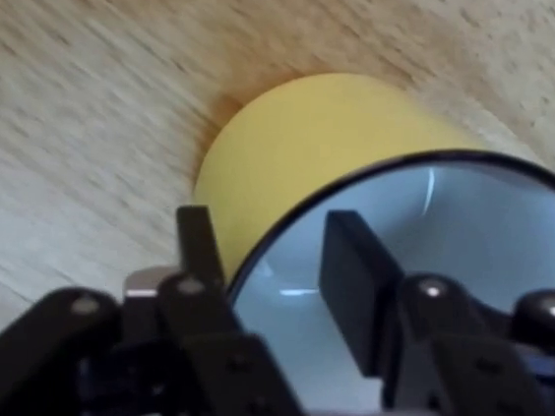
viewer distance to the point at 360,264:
148 mm
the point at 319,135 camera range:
178 mm
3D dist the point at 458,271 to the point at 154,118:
106 mm
